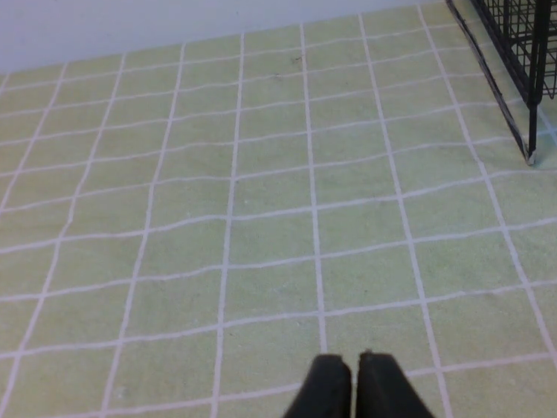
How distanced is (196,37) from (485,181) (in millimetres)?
295

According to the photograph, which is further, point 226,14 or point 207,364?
point 226,14

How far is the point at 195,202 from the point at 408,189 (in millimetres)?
123

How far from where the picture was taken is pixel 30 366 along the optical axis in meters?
0.319

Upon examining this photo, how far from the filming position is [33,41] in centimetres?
55.9

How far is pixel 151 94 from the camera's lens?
0.506m

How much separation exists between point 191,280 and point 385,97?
19.1 centimetres

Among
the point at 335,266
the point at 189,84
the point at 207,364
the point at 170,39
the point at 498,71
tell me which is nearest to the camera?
the point at 207,364

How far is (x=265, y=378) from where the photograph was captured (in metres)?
0.288

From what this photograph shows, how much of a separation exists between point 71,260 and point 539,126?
0.278m

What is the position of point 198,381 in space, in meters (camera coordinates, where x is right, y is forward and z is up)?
(-0.034, 0.294, -0.075)

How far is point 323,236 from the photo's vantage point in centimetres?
35.2

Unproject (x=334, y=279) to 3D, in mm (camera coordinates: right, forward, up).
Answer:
(27, 327, -34)

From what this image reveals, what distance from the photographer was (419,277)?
317mm

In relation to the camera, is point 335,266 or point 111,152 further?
point 111,152

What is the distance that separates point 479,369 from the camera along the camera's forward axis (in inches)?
10.67

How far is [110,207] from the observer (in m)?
0.405

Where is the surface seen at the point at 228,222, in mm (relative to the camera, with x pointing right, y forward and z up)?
(-27, 375, -8)

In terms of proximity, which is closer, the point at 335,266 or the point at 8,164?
the point at 335,266

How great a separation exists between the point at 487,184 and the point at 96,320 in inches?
8.48

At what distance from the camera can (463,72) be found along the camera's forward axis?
455mm

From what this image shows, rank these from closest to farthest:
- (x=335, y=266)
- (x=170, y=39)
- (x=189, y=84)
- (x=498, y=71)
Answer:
(x=335, y=266), (x=498, y=71), (x=189, y=84), (x=170, y=39)

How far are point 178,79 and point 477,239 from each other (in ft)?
0.913
